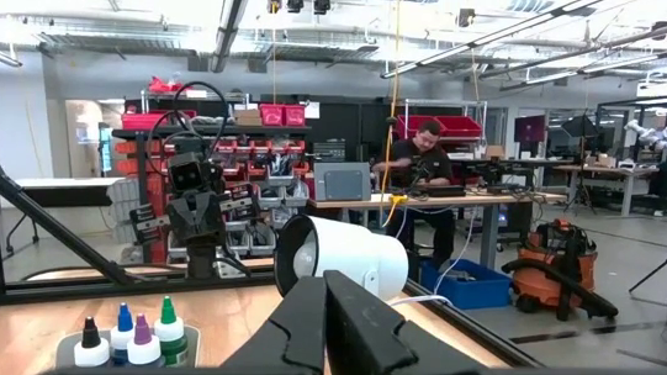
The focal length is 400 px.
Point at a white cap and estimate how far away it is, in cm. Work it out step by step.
Location: (143, 352)
Edge pixels: (128, 354), (159, 347)
Span in the image = sqrt((159 - 128)^2 + (354 - 347)^2) = 32 px
Physical span ≈ 2.5 cm
Distance = focal length * physical span / span in the image = 400 * 2.5 / 32 = 31.2 cm
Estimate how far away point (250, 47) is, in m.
4.777
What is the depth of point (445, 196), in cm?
275.0
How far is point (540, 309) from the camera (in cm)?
263.9
